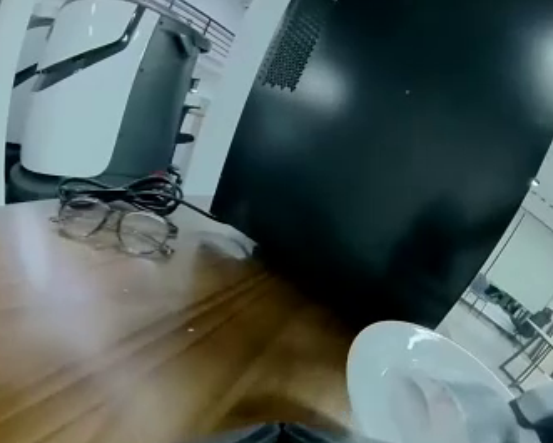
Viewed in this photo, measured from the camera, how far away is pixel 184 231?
344 millimetres

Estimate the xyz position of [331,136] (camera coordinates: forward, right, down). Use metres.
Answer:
(0.294, 0.061, -0.099)

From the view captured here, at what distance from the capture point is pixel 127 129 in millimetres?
1101

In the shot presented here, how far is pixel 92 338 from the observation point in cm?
13.3

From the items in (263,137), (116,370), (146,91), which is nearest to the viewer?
(116,370)

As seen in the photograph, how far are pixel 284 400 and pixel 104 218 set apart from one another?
0.991 ft

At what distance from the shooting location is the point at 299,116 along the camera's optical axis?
31.0 cm

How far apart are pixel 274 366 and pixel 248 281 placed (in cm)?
12.2

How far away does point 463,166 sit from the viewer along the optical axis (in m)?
0.236

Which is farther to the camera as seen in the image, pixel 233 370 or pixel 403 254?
pixel 403 254

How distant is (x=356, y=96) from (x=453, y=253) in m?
0.200

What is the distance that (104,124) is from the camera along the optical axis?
3.342 ft

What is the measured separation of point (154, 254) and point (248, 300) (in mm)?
114

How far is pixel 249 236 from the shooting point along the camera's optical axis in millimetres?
352

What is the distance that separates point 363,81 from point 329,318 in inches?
10.67

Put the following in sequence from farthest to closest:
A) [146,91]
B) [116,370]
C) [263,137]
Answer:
[146,91]
[263,137]
[116,370]

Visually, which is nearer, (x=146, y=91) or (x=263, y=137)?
(x=263, y=137)

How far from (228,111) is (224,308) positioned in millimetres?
1038

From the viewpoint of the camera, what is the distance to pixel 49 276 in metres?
0.168

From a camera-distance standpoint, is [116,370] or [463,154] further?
[463,154]

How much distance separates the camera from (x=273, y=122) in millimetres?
326

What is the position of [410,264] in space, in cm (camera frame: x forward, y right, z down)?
(25.7, 14.8, 4.1)

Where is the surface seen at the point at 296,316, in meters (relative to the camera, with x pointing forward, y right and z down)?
(0.244, 0.021, 0.097)
